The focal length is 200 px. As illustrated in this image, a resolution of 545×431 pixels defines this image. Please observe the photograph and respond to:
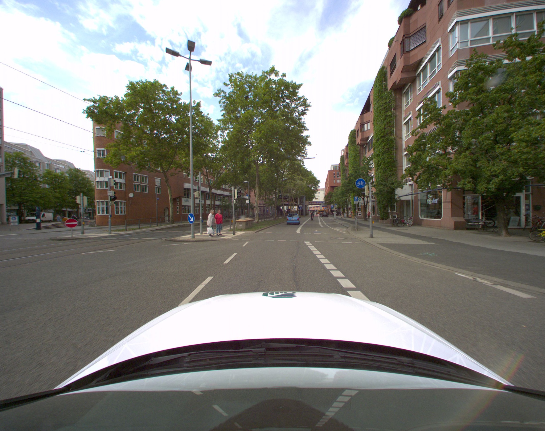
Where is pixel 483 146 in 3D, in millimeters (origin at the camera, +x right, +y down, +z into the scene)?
(9974, -3212, 9837)

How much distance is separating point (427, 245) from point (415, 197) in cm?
1452

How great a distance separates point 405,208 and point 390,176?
158 inches

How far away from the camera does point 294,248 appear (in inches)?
341

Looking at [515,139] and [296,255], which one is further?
[515,139]

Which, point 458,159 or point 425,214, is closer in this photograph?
point 458,159

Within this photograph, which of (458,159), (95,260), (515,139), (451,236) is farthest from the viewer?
(451,236)

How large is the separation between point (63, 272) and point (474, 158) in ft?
60.3

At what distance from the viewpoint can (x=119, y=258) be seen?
705 centimetres

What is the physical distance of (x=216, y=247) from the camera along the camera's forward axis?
9116 mm

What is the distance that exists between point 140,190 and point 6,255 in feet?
110

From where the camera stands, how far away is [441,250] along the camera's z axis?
7993 mm

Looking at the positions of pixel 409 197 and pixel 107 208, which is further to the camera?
pixel 107 208

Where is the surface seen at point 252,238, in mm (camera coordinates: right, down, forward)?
(-1436, 1423, 12270)

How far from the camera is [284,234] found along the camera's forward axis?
14201 millimetres

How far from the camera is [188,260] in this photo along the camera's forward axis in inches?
262

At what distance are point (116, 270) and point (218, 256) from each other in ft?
9.23

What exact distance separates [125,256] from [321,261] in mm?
7048

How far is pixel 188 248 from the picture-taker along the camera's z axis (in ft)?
29.2

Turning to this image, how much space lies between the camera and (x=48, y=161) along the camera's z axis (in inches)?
2388

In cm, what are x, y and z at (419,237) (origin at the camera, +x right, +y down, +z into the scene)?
(844, 134, 1198)

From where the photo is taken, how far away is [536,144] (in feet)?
27.1

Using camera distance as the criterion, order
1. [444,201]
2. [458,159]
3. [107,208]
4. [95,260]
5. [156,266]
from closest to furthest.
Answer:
[156,266] → [95,260] → [458,159] → [444,201] → [107,208]
